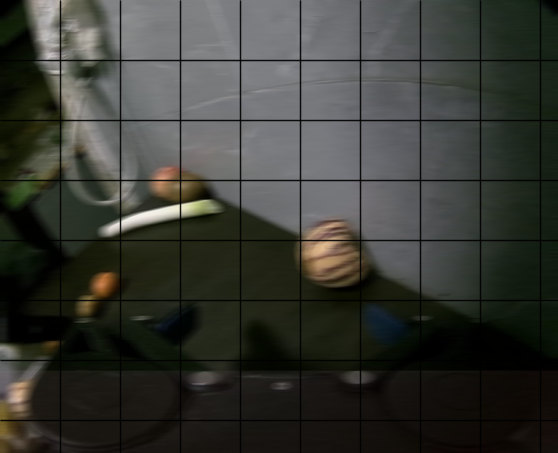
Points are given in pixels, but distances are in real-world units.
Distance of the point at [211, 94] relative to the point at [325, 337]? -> 23.7 cm.
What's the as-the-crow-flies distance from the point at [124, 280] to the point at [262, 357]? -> 23.0 cm.
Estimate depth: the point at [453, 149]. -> 10.1 cm.
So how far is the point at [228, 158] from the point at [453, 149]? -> 23.9 cm.
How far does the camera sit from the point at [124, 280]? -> 29.4 cm.
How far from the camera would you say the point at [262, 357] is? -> 17.3 cm.
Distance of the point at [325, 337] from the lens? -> 17.2 cm.
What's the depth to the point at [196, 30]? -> 16.9 cm.
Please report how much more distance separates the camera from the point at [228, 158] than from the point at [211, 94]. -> 6.3 cm.
